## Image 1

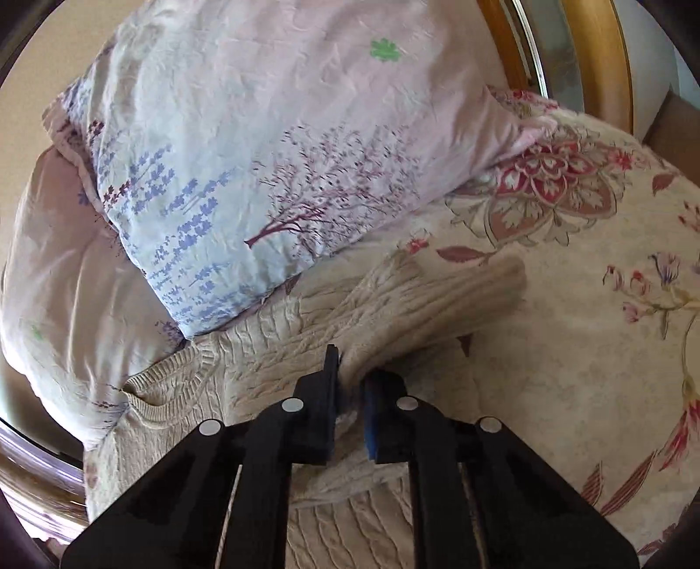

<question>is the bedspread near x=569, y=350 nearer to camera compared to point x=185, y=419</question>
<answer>Yes</answer>
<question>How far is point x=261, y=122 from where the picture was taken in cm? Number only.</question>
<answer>15.7</answer>
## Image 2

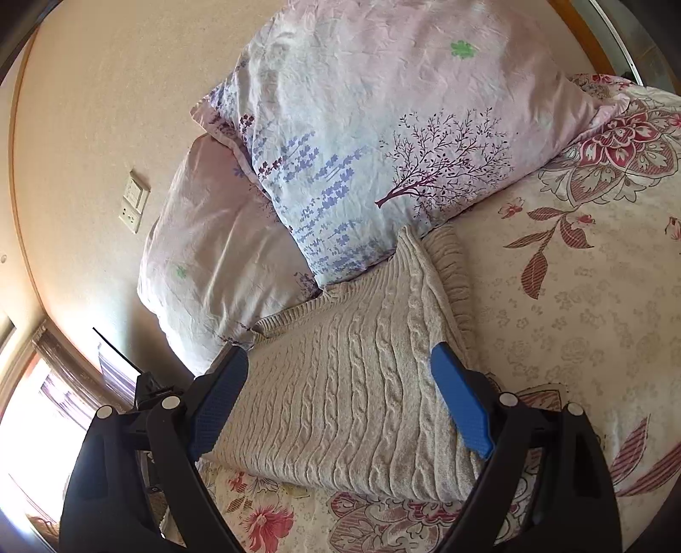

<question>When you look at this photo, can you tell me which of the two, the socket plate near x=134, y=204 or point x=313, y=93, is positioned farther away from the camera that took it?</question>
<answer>socket plate near x=134, y=204</answer>
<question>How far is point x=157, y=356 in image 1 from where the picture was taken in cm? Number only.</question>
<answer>26.8</answer>
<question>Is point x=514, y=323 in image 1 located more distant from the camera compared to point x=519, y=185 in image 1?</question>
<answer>No</answer>
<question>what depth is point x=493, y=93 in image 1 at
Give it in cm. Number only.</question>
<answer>25.2</answer>
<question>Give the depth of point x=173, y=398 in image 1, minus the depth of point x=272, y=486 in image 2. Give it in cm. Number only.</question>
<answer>8.1</answer>
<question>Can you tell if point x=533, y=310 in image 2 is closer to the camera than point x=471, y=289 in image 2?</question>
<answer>Yes</answer>
